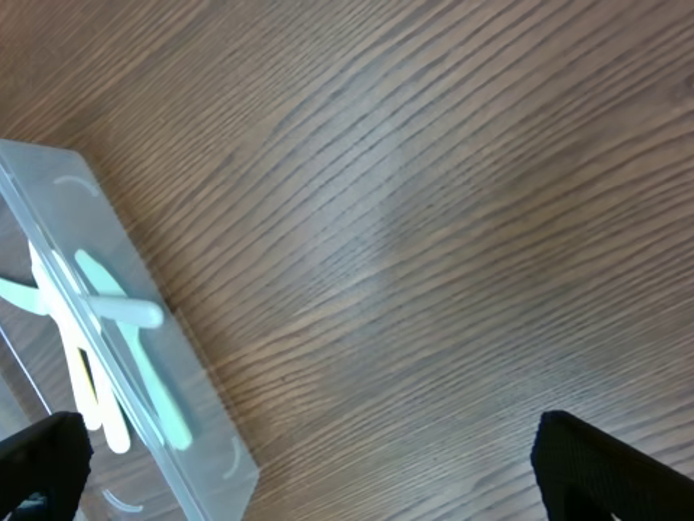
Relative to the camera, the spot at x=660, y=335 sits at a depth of 29.9 cm.
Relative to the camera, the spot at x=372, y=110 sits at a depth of 30.2 cm.
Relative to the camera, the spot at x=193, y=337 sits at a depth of 35.5 cm.
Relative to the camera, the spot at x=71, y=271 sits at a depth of 26.4 cm.
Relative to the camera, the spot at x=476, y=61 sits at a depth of 28.8 cm.
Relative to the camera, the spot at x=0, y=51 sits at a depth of 33.9 cm.
